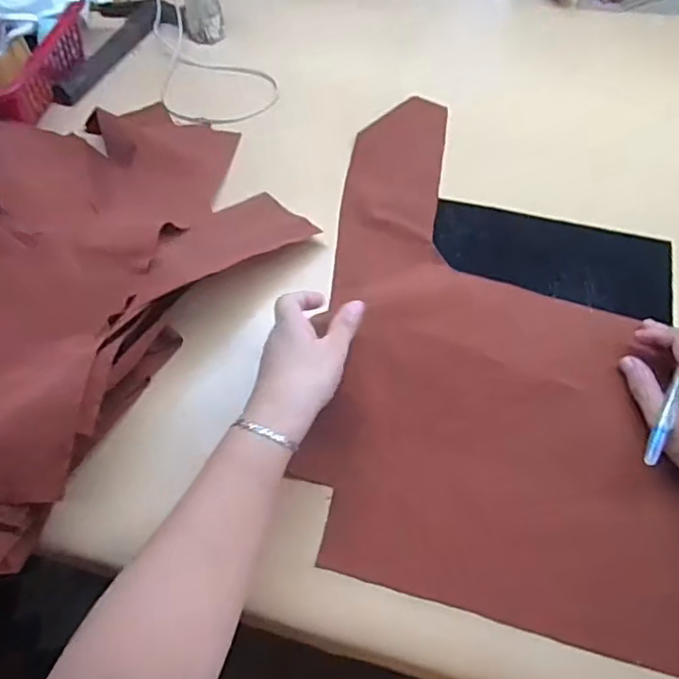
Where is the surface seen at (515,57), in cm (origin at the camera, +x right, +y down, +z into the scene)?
(23.2, -37.3, 78.6)

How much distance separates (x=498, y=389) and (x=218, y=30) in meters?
0.545

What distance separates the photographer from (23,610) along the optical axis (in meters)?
0.719

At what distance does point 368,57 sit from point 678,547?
0.693 m

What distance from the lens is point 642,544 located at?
0.428 m

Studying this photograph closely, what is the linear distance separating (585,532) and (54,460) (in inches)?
15.30

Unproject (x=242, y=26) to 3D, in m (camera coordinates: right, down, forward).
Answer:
(-0.133, -0.427, 0.802)

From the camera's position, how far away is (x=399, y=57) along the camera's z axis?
80.8cm

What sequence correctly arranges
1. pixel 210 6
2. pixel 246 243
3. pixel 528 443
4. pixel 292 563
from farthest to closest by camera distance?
pixel 210 6 > pixel 246 243 > pixel 528 443 > pixel 292 563

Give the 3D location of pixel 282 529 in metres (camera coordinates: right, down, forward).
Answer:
(-0.041, 0.137, 0.420)

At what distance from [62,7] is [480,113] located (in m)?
0.534

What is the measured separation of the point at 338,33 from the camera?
80.6 cm

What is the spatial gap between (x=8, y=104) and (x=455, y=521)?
0.601 m

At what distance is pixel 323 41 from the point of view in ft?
2.662

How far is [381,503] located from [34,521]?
0.253 m

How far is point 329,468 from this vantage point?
0.454 meters

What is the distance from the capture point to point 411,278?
542 mm

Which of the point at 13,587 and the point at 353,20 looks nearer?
the point at 13,587

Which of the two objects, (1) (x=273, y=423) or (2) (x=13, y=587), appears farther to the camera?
(2) (x=13, y=587)

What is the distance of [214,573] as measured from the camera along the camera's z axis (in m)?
0.343

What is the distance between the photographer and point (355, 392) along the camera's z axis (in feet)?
1.564

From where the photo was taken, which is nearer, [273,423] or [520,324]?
[273,423]

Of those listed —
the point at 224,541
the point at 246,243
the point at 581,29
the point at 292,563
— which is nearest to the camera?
the point at 224,541
